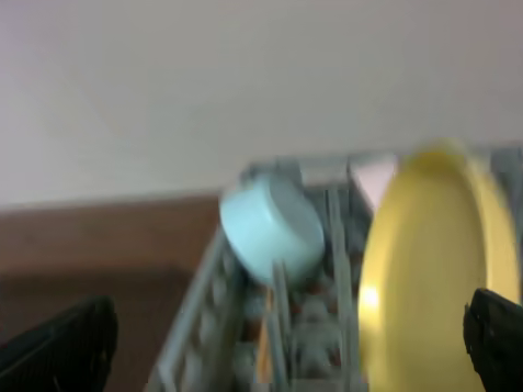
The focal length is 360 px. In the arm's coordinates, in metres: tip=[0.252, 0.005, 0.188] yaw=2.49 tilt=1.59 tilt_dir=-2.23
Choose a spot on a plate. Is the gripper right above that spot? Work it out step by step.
Plate: pixel (436, 260)
Spot straight below the gripper: below the image
Offset right in the image ≈ 0.090 m
Offset up in the image ≈ 0.123 m
Image right, in the arm's axes = (cos(yaw), sin(yaw)) = (cos(2.49), sin(2.49)) = (-0.795, 0.606)
Image up, in the arm's axes = (-sin(yaw), cos(yaw)) = (-0.606, -0.795)
Move = offset right × image right + offset up × image up = 0.090 × (-0.795, 0.606) + 0.123 × (-0.606, -0.795) = (-0.146, -0.043) m
Goal = tip + move = (0.252, 0.005) + (-0.146, -0.043) = (0.106, -0.038) m
Distance to move = √((-0.146)² + (-0.043)²) = 0.152 m
Lined up (within 0.02 m)? 0.152 ≥ 0.02, so no
